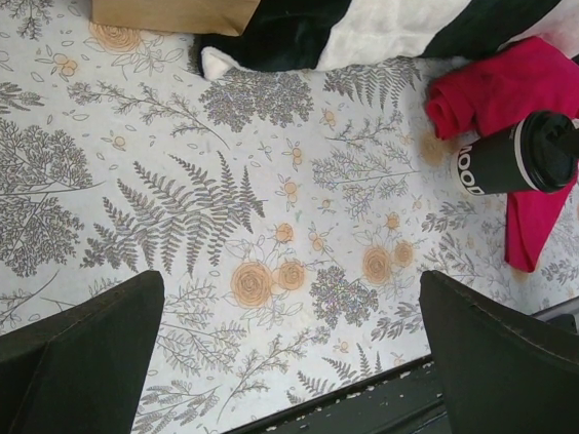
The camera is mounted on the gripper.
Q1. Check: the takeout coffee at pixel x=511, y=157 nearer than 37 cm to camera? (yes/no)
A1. No.

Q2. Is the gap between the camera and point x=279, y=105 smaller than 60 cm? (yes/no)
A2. Yes.

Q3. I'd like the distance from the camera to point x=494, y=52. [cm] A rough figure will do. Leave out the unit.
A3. 58

